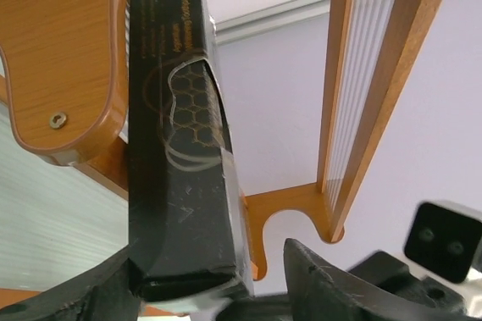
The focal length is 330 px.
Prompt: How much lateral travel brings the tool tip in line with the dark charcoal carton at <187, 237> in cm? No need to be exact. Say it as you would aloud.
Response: left one centimetre

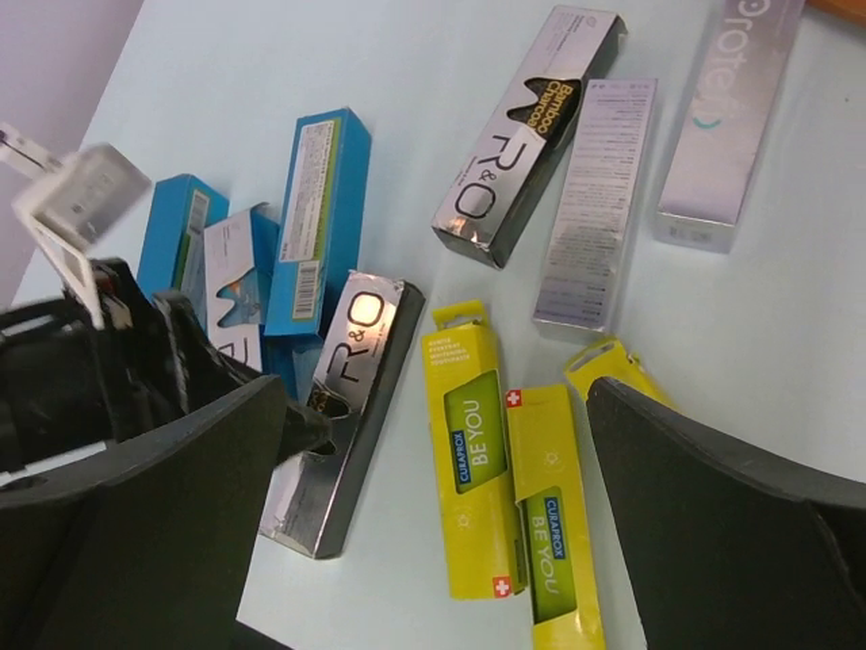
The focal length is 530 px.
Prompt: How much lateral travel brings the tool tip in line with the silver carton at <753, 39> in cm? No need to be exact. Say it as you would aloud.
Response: right nineteen centimetres

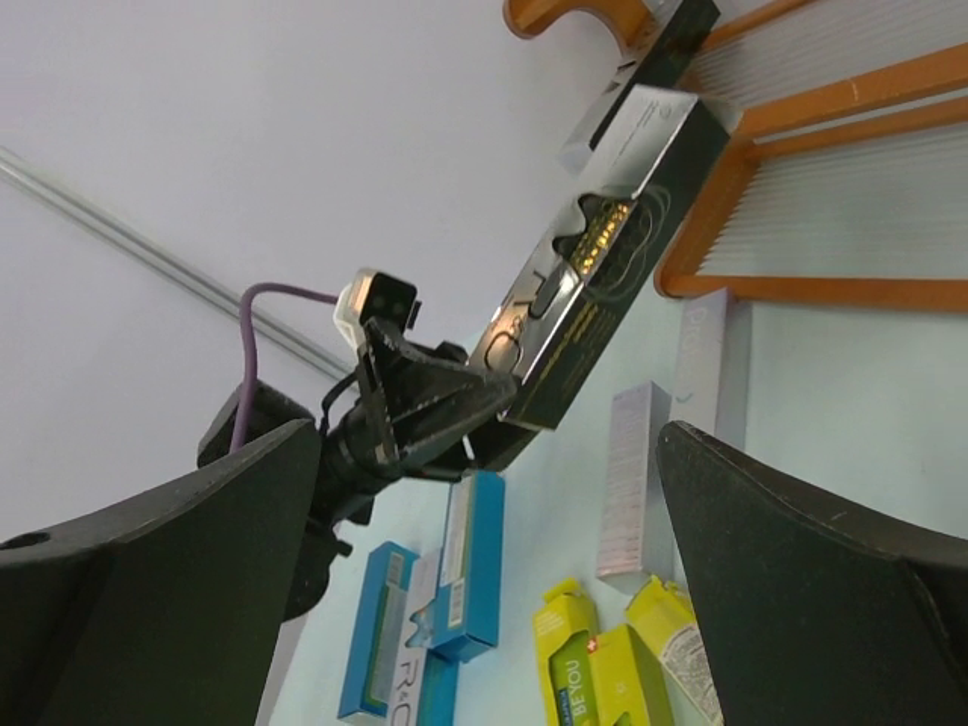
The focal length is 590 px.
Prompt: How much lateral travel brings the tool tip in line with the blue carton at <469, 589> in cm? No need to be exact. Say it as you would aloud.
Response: left two centimetres

